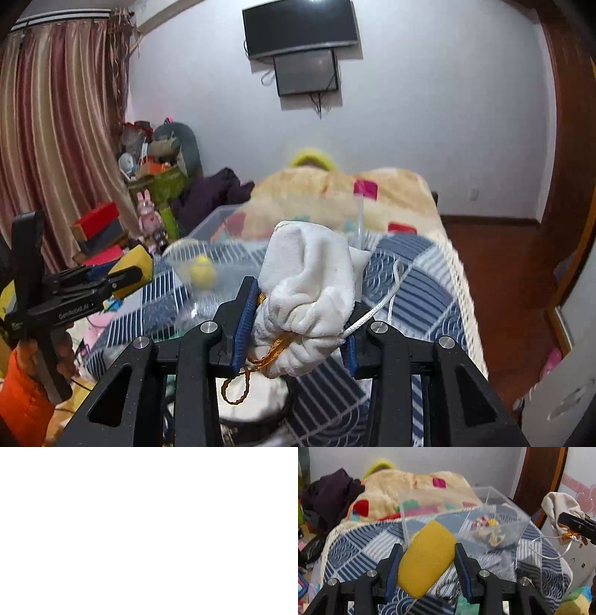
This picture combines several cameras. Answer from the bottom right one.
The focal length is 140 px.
### Tell me the distance between the camera and the yellow sponge at <426, 560>.
Around 0.099 metres.

### Tell me the distance between the camera and the bed at <356, 547>.
Around 0.261 metres.

### is the yellow sponge at <426, 560> thinner than 0.022 metres across
Return a boolean.
False

